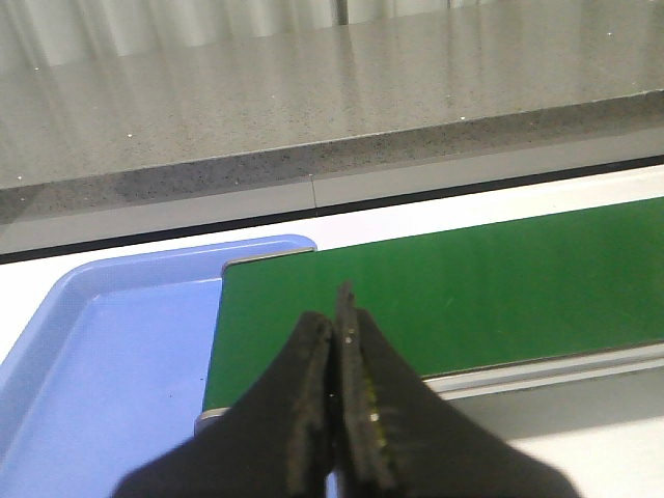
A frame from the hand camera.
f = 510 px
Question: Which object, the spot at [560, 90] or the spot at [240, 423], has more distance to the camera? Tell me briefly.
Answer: The spot at [560, 90] is further.

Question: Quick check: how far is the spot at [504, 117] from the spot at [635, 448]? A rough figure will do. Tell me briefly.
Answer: Somewhere around 354 millimetres.

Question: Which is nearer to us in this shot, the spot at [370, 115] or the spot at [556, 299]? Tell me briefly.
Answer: It's the spot at [556, 299].

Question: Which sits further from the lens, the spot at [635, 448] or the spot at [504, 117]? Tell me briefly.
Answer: The more distant is the spot at [504, 117].

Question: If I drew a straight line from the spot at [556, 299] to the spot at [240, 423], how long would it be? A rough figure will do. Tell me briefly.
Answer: 319 millimetres or so.

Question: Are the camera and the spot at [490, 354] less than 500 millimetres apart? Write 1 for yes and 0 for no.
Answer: 1

